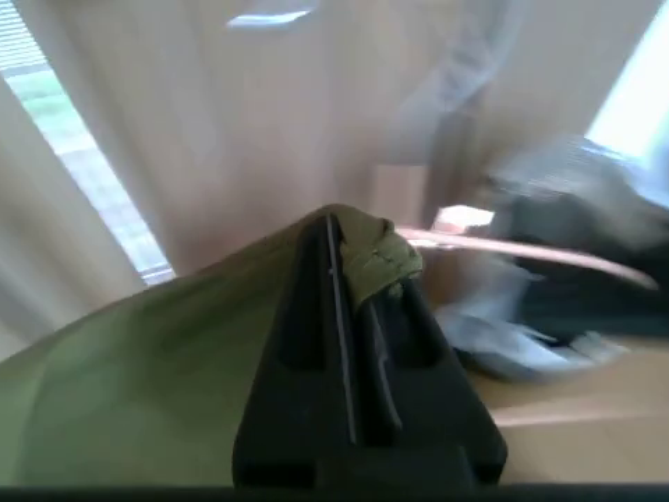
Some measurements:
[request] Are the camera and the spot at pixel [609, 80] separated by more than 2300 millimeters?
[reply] No
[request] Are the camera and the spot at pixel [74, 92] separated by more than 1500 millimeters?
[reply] No
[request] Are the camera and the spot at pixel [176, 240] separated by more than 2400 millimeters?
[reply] No
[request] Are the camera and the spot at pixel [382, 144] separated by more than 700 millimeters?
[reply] Yes
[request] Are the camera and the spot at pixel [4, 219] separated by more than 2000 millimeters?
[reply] No
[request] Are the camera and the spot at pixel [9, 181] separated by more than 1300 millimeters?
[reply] No
